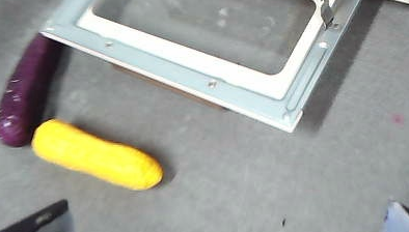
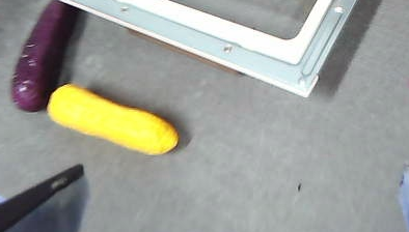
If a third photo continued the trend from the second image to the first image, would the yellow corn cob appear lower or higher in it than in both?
lower
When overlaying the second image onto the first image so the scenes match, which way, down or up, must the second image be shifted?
down
